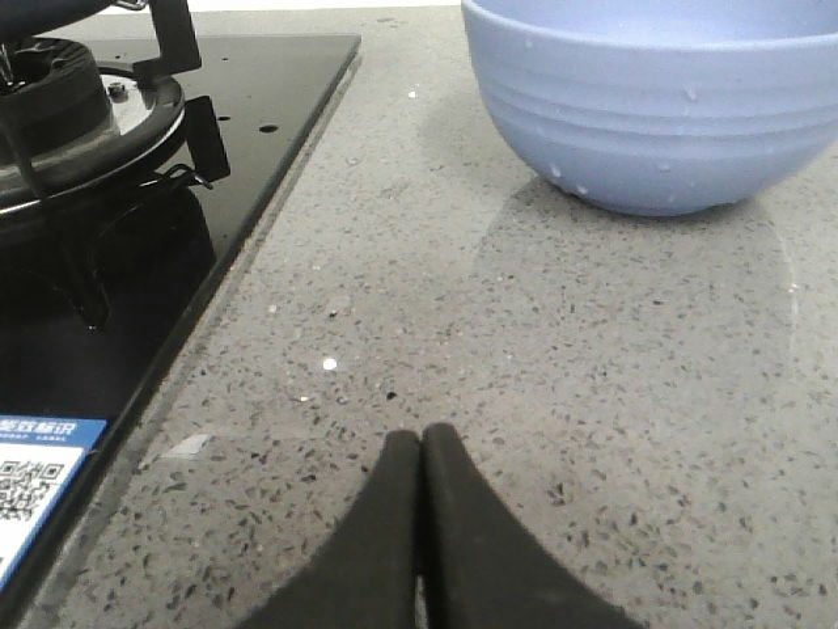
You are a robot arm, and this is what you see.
**Question:** Does pointing the jaws straight at the light-blue bowl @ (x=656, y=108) require an upward or a downward shift in the gripper camera image? Reply in plain English.
**Answer:** Move up in the image.

**Question:** I need to center on the light-blue bowl. Shift left or right? Reply in plain English.
**Answer:** That's right.

**Question:** How far must I push the gripper forward so the fingertips line up with the light-blue bowl? Report lengths in cm. Reply in plain English.
**Answer:** I'd say 8.9 cm.

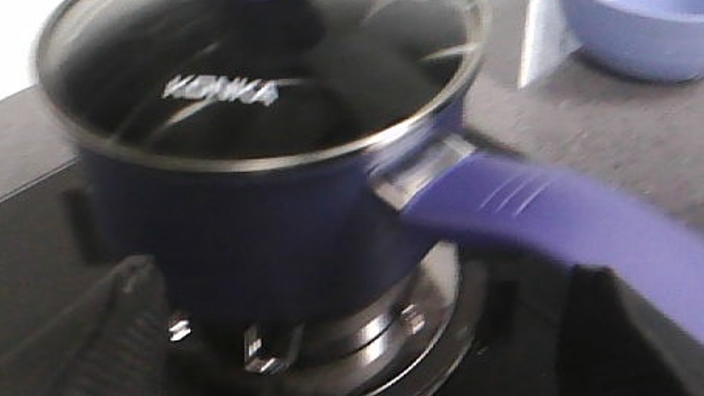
**Question:** I need to center on the pot lid @ (x=175, y=67). Shift left or right? Reply in plain English.
**Answer:** That's left.

**Question:** How far must I push the gripper forward so the fingertips line up with the pot lid @ (x=175, y=67)? Report lengths in cm. Reply in plain English.
**Answer:** I'd say 15.5 cm.

